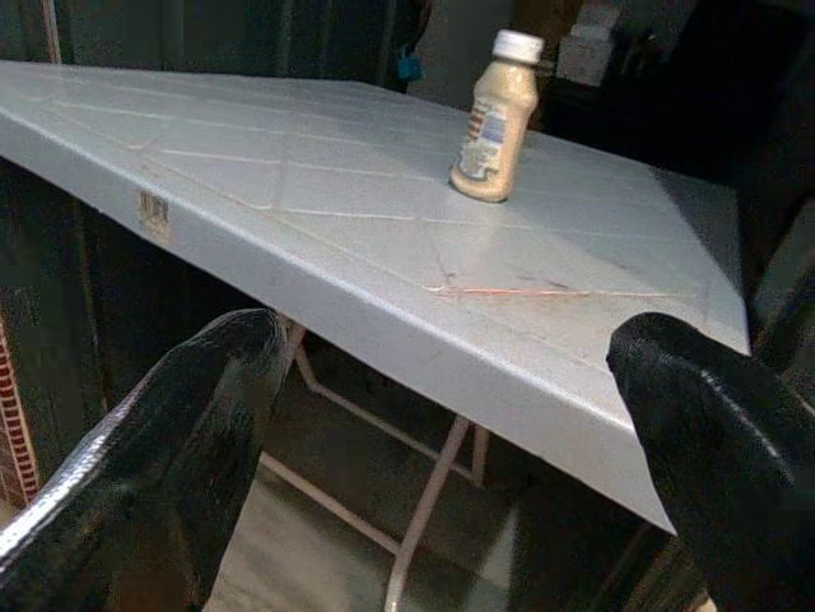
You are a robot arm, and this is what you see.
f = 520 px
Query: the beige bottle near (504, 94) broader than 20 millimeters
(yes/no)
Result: yes
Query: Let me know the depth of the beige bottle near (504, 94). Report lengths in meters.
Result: about 0.428 meters
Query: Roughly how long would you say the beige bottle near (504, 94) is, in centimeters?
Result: about 13.5 centimeters
